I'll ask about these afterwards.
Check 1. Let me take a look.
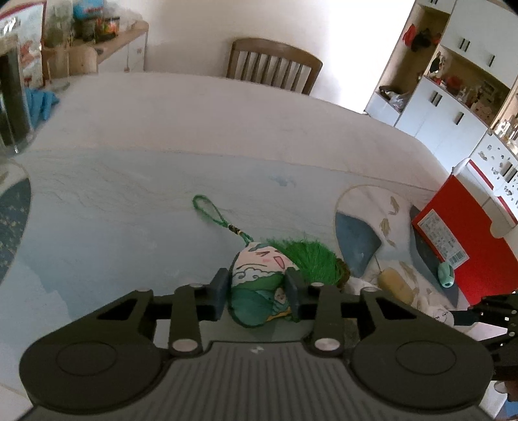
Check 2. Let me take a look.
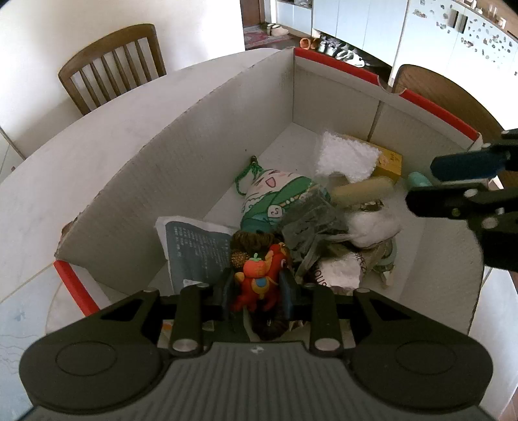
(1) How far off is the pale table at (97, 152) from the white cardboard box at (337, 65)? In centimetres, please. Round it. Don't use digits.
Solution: Thirty-five centimetres.
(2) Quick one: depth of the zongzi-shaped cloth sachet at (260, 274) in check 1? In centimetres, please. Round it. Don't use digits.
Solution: Fourteen centimetres.
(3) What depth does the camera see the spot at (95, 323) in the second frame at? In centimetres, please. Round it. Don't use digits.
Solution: Six centimetres.
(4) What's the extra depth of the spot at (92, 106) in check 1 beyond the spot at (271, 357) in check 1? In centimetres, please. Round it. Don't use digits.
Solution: Twenty-seven centimetres.
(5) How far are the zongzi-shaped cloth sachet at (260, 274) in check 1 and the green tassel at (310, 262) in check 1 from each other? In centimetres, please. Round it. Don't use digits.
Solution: Eight centimetres.
